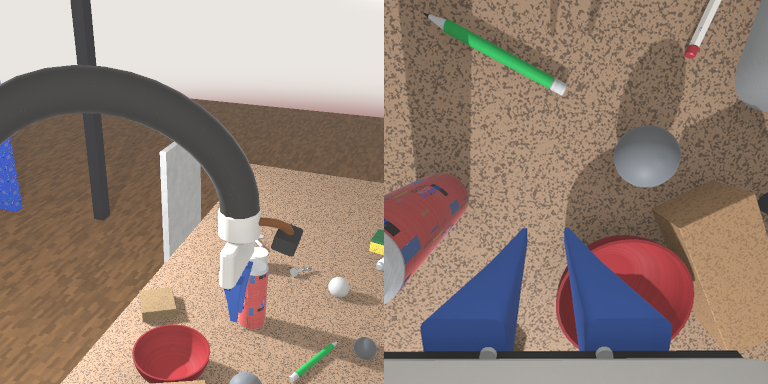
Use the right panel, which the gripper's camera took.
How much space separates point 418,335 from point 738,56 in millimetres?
460

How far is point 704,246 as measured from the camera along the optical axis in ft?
0.773

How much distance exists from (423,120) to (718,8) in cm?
29.8

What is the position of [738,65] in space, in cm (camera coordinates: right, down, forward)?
(15.5, -12.4, 25.2)

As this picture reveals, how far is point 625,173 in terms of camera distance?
220 mm

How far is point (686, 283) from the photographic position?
25.3cm

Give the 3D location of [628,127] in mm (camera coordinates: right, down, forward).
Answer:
(52, -65, 250)

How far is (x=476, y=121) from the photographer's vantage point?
0.729 feet

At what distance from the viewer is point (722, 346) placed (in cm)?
28.1

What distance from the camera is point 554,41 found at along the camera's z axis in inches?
8.53

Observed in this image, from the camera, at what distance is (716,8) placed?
0.226 meters

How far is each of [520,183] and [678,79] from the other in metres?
0.188

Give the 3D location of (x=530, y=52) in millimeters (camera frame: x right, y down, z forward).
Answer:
(-43, -130, 215)

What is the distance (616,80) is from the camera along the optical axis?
23.6cm

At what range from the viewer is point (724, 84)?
0.255 metres
